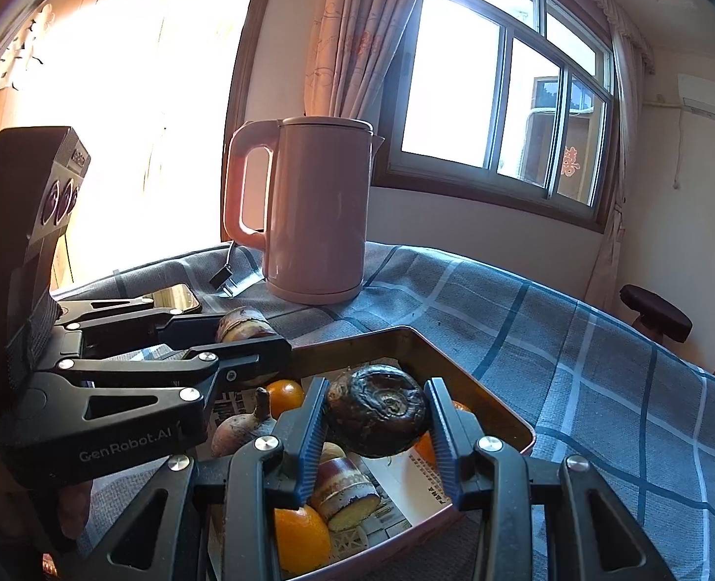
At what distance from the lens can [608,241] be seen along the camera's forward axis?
1.641m

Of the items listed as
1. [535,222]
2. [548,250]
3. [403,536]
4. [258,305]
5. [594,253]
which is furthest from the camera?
[594,253]

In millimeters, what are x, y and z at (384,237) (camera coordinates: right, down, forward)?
(107, -214, 1208)

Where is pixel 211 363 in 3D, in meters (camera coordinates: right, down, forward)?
(-0.057, 0.027, 0.105)

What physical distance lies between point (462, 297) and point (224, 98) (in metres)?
1.005

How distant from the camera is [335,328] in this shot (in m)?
0.318

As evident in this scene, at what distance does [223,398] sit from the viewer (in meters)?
0.200

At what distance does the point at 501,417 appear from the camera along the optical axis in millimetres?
173

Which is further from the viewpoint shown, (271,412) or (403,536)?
(271,412)

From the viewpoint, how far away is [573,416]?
8.26 inches

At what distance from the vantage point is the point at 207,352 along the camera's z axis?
113mm

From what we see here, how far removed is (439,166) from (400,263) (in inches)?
37.49

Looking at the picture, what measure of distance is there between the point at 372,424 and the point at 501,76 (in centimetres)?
163.8

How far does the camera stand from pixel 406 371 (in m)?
0.267

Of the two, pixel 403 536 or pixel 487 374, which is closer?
pixel 403 536

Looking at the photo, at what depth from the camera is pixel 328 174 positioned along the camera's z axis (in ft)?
1.086

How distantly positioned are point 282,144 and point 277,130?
0.067 ft

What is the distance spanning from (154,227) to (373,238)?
2.919 ft

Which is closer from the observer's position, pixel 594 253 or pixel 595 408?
pixel 595 408

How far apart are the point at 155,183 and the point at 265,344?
1.142 m

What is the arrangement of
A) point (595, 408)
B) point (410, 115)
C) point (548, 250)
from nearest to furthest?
point (595, 408) → point (410, 115) → point (548, 250)

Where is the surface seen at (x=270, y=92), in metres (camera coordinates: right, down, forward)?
(-0.306, -0.683, 0.845)

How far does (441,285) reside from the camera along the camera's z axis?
39.3 centimetres
